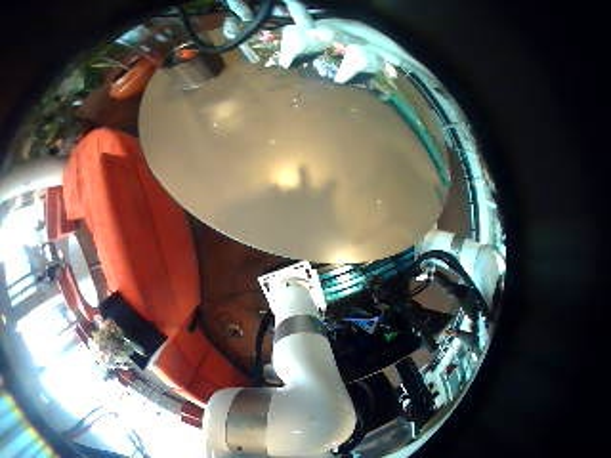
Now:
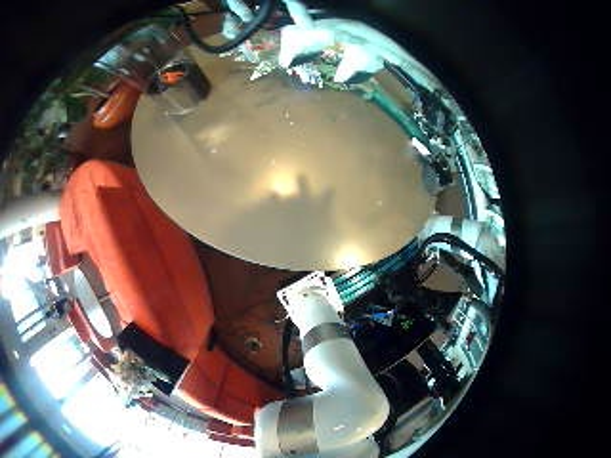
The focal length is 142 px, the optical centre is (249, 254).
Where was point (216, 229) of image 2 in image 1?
[209, 206]
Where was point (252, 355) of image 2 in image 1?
[232, 343]
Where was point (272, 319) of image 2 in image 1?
[256, 309]
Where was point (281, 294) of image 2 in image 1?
[263, 280]
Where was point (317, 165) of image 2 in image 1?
[320, 157]
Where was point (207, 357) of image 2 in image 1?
[187, 338]
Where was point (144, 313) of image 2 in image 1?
[129, 284]
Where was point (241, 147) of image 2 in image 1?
[247, 129]
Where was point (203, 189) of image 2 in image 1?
[202, 164]
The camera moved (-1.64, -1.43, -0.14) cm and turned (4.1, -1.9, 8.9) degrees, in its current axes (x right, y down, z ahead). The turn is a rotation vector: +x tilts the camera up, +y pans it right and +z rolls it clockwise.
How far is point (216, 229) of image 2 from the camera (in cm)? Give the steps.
Match in image 1: (209, 206)
Lens distortion: small
With the camera's turn undone = (209, 206) rotated by (-4.1, 1.9, -8.9) degrees = (209, 224)
Disparity in x = 209 - 216 = -7 px, too small to triangulate
Depth by eye ≈ 26.7 cm
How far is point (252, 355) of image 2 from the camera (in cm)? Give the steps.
Match in image 1: (232, 343)
Lens distortion: too large to triangulate
Depth by eye ≈ 133.6 cm
